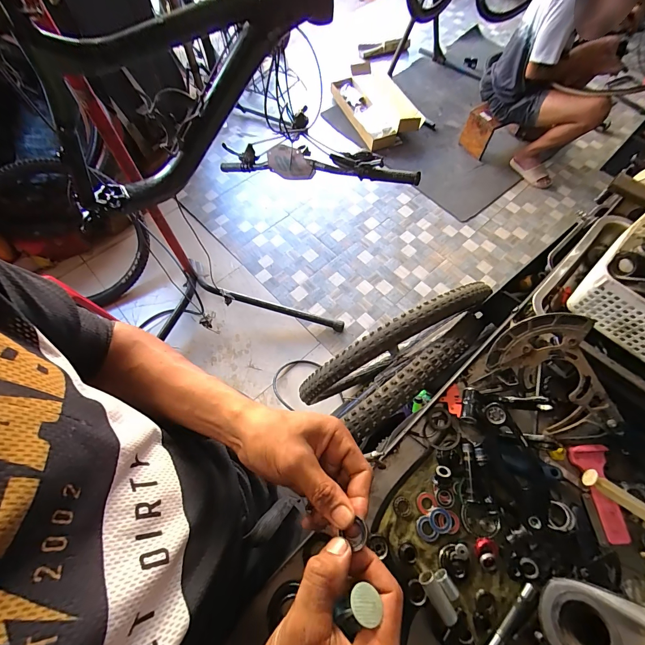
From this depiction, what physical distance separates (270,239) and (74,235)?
3.051ft

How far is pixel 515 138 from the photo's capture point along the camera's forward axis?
6.361 ft

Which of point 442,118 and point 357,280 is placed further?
point 442,118

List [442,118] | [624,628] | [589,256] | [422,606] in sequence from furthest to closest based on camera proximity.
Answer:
1. [442,118]
2. [589,256]
3. [422,606]
4. [624,628]

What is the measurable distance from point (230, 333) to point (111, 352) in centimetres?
116.8

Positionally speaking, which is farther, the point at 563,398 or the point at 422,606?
the point at 563,398

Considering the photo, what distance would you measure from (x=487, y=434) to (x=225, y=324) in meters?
1.255

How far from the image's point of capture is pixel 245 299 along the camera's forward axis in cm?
149.5

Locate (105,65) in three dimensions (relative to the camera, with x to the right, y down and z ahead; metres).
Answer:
(-0.378, -0.448, 0.565)

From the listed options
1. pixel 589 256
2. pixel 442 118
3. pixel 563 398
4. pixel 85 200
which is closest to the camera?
pixel 563 398

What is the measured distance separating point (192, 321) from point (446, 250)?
4.339 feet

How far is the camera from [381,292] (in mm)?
1610

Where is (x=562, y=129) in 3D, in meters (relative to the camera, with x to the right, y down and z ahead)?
(1.154, -0.928, 1.557)

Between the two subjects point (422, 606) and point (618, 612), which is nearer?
point (618, 612)

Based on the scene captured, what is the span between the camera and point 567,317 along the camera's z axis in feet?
1.464

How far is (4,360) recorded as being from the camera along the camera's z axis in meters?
0.194

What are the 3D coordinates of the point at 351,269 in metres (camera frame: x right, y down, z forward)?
(0.150, -0.275, 1.664)

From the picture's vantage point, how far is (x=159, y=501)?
26.5 centimetres

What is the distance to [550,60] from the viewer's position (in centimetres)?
139.9

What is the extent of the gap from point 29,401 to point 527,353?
54.7 cm

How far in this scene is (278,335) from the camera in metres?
1.493

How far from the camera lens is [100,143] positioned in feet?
4.613

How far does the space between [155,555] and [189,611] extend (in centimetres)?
5.2
